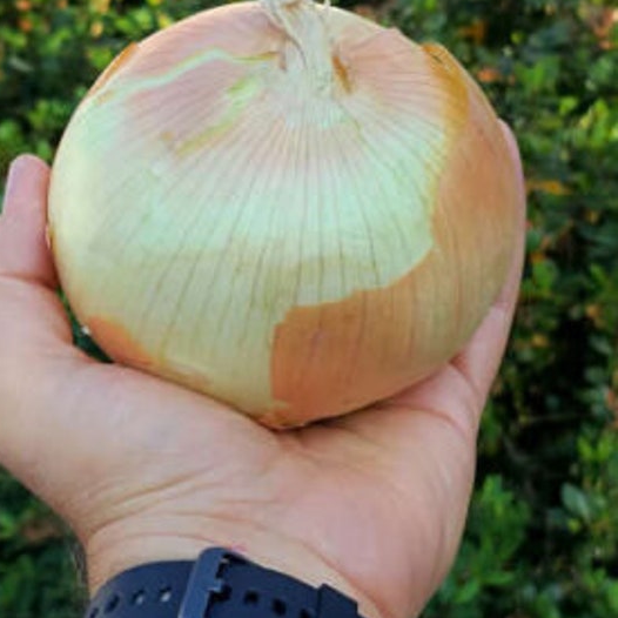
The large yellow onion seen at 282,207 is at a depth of 39.6 cm.
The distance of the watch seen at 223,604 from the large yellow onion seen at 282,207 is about 8.5 cm.
